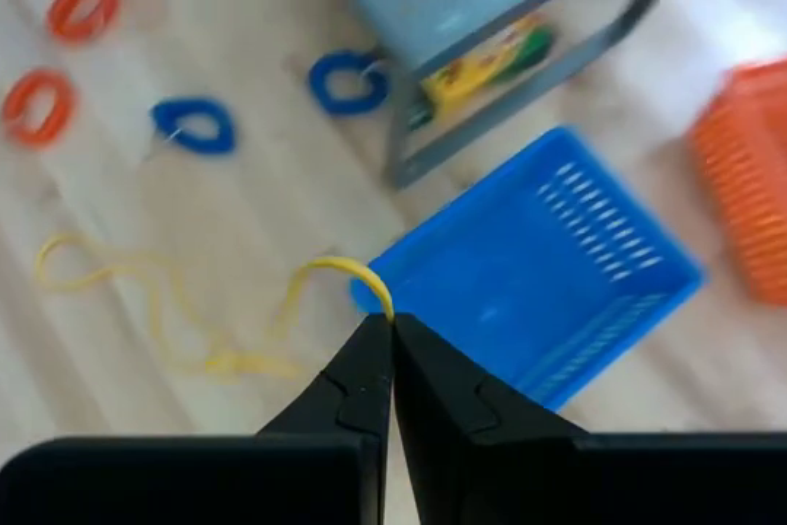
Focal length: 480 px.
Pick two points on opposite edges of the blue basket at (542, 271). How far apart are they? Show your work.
Actual span ≈ 11.2 cm
Opposite edges: (465, 192), (610, 362)
Span in pixels = sqrt((610 - 465)^2 + (362 - 192)^2) = 223 px
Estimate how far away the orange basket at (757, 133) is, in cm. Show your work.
Actual span ≈ 13.9 cm
Opposite edges: (757, 66), (757, 296)
Span in pixels = 296 - 66 = 230 px
Depth = focal length * actual span / span in pixels = 480 * 13.9 / 230 = 29.0 cm
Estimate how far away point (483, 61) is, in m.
0.307
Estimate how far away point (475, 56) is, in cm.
30.7
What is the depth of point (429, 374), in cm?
7.6
